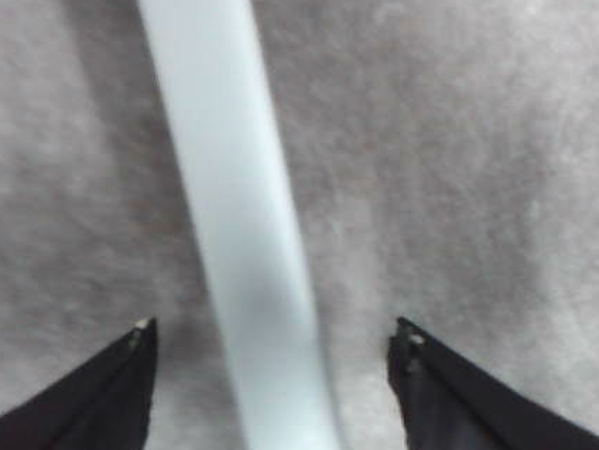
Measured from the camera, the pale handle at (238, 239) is 12.0 cm away.
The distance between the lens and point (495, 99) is 13.7 cm.
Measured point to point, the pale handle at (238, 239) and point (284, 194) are 1.2 cm apart.
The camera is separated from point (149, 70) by 13.2 cm.
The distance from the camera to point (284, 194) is 12.2 cm.
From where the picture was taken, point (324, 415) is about 12.7 cm away.
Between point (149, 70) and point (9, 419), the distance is 7.4 cm.
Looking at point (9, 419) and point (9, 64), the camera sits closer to point (9, 419).
